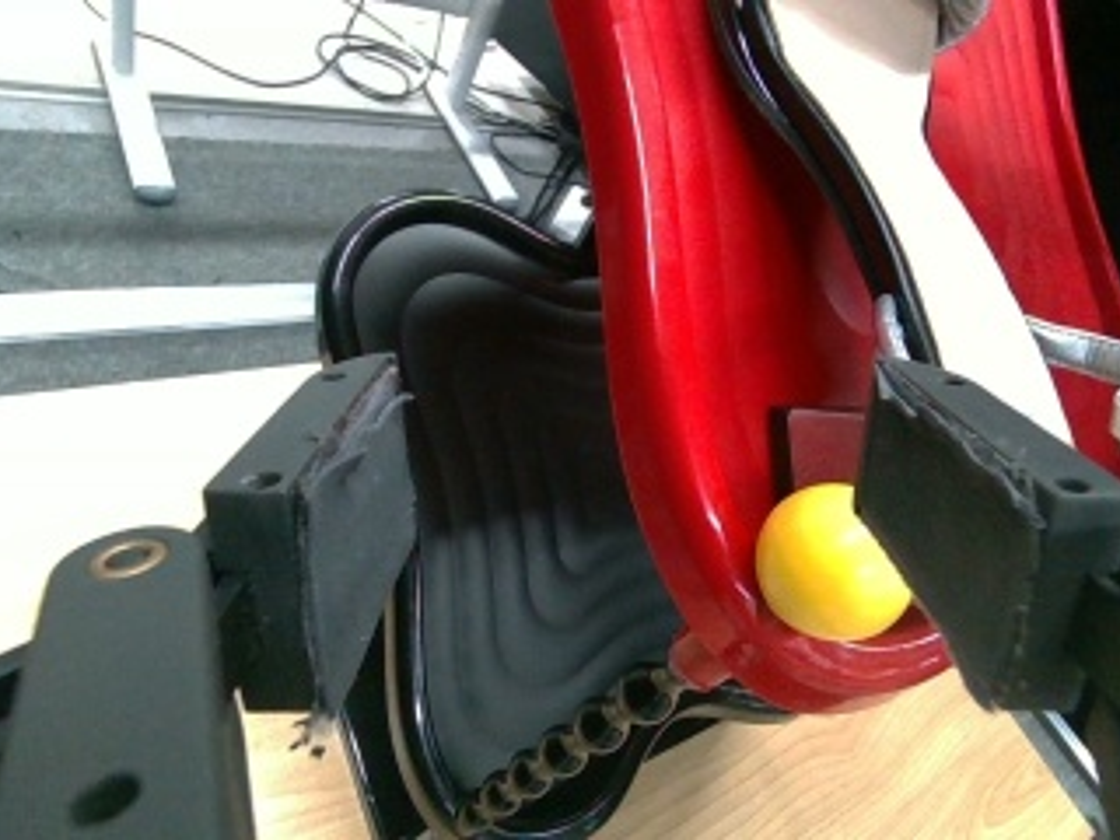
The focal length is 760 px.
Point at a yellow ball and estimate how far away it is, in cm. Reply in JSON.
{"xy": [838, 593], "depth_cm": 14.5}
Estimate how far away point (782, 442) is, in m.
0.187
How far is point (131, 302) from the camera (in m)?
1.233
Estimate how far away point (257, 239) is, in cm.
143.8
